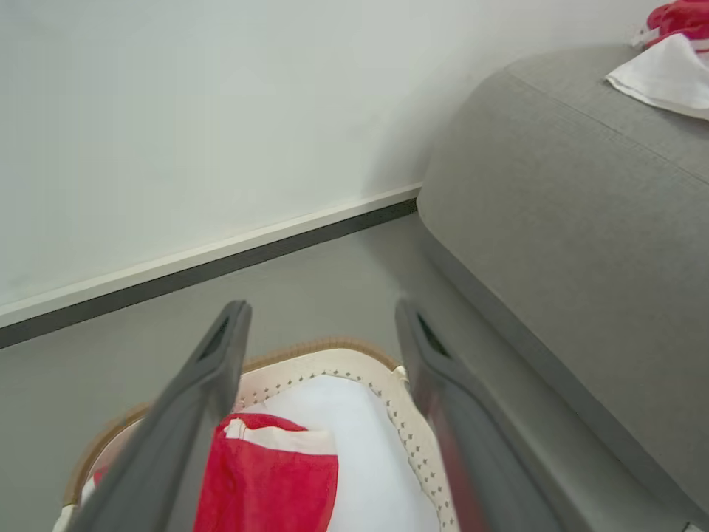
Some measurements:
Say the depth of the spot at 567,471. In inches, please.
17.7 inches
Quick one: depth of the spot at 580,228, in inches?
15.0 inches
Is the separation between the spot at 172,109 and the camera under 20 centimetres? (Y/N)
N
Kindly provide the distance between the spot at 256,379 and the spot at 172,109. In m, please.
0.304 metres
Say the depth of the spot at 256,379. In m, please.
0.342 metres
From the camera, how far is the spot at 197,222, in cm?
49.4 centimetres
